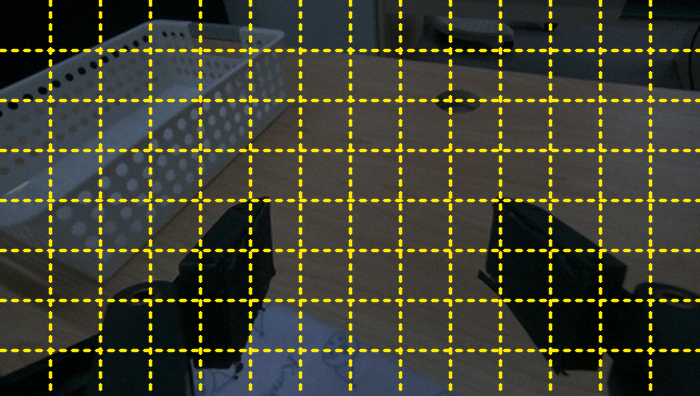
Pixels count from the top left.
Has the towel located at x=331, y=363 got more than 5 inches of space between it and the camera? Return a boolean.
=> true
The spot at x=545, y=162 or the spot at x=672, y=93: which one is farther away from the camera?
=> the spot at x=672, y=93
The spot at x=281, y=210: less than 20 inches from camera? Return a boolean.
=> true
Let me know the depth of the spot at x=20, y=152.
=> around 14.1 inches
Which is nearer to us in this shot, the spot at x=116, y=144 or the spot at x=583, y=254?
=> the spot at x=583, y=254
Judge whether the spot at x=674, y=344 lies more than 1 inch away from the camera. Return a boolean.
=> true
